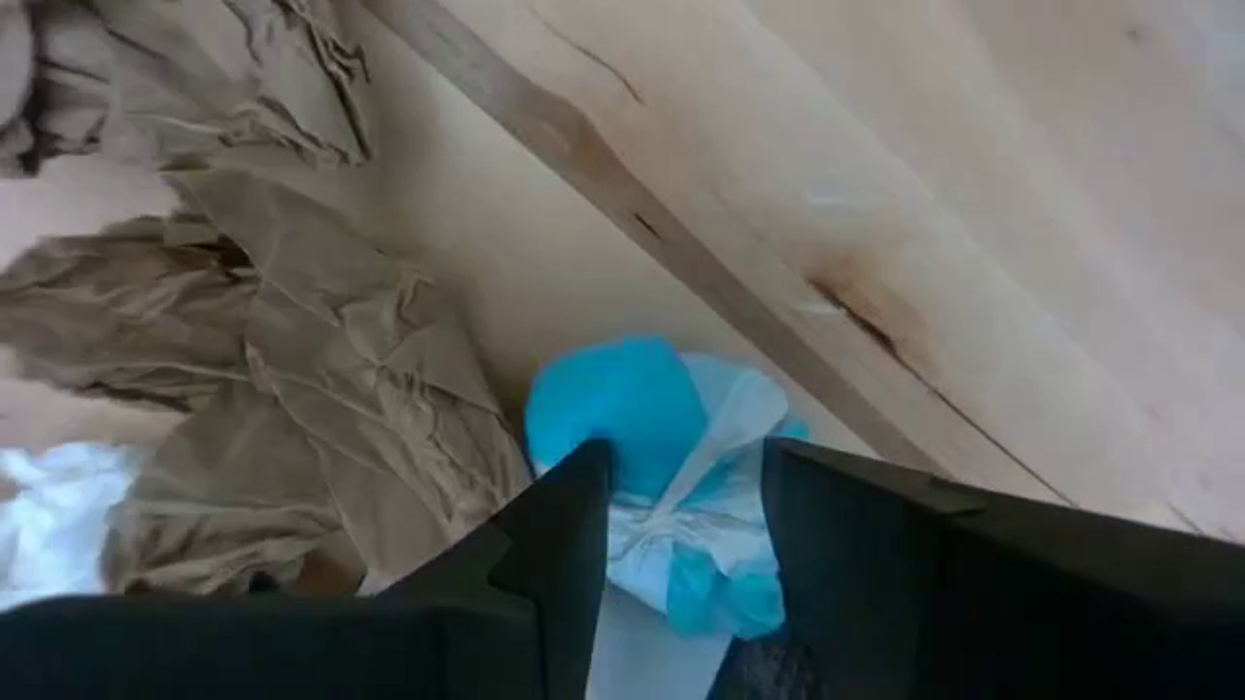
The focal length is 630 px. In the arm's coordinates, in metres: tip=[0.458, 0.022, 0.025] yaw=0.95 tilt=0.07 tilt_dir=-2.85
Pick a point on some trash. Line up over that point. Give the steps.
Trash: at (685, 409)
Going straight down, the gripper lands at: (685, 451)
Offset right in the picture ≈ 0.000 m
Offset up in the picture ≈ 0.007 m
Picture right, in the arm's axes = (cos(yaw), sin(yaw)) = (cos(0.95), sin(0.95)) = (0.582, 0.813)
Picture up, in the arm's axes = (-sin(yaw), cos(yaw)) = (-0.813, 0.582)
Move = offset right · picture right + offset up · picture up = 0.000 · (0.582, 0.813) + 0.007 · (-0.813, 0.582) = (-0.006, 0.004) m
New position = tip + move = (0.458, 0.022) + (-0.006, 0.004) = (0.452, 0.026) m
Distance to move = √((-0.006)² + 0.004²) = 0.007 m
Lined up already (within 0.02 m)? 0.007 < 0.02, so yes
